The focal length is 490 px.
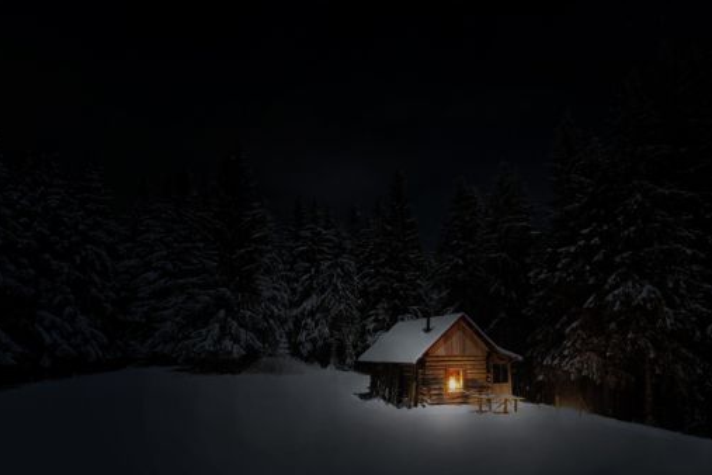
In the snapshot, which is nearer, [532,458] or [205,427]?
[532,458]

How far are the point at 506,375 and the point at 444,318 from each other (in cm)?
722

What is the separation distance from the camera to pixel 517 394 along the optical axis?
36522 mm

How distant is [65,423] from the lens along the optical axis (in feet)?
59.6

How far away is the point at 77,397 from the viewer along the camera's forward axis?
25.1 metres

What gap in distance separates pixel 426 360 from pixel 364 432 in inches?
407

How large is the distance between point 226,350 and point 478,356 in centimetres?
1846

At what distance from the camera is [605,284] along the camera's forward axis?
22439 millimetres

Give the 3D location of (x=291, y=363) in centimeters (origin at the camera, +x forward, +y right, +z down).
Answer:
(4243, -554, 1090)

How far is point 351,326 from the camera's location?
150 feet

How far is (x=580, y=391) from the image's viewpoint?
2853 cm

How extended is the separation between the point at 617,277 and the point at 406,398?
1315 centimetres

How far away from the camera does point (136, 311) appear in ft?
142

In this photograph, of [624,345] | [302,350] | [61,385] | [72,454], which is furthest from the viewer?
[302,350]

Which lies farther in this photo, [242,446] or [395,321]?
[395,321]

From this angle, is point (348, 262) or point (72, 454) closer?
point (72, 454)

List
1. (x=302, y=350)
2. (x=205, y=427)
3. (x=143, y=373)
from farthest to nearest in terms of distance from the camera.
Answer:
(x=302, y=350)
(x=143, y=373)
(x=205, y=427)

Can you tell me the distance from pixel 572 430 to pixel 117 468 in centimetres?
1653

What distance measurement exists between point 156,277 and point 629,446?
1523 inches

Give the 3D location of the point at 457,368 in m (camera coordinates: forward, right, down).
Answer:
(29.38, 6.11, 7.95)

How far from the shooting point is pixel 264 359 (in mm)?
41311

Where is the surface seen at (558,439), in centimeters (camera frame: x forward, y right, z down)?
(1788, 745, 743)

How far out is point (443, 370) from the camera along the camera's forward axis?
2904cm
